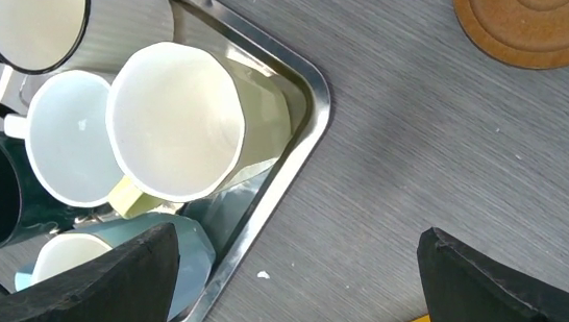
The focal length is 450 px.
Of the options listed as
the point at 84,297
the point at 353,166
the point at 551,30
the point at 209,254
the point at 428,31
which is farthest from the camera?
the point at 209,254

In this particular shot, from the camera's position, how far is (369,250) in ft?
1.062

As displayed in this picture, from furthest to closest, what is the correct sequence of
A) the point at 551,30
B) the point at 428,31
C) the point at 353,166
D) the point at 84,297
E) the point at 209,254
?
the point at 209,254 → the point at 353,166 → the point at 428,31 → the point at 551,30 → the point at 84,297

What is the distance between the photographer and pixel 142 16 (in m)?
0.318

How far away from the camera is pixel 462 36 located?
0.291 m

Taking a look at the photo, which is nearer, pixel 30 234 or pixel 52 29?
pixel 52 29

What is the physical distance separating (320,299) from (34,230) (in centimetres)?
22.0

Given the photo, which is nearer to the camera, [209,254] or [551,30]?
[551,30]

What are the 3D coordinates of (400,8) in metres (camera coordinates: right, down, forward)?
(0.078, -0.102, 0.304)

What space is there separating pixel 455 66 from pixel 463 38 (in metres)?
0.018

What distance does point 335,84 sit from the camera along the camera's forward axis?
0.324 m

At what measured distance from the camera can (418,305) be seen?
314 mm

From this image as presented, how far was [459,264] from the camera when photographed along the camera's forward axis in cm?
10.6

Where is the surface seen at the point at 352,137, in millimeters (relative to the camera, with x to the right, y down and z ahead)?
(49, -17, 322)

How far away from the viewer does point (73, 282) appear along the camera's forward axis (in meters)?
0.095

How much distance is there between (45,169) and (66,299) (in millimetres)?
254

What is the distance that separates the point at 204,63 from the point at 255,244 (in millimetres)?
162

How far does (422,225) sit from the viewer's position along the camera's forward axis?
0.309 m

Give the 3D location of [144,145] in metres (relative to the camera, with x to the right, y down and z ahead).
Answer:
(-0.080, -0.009, 0.263)

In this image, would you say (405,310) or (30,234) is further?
(30,234)

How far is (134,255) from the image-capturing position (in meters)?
0.114

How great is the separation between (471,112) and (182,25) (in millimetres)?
225

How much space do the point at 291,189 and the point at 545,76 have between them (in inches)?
7.35
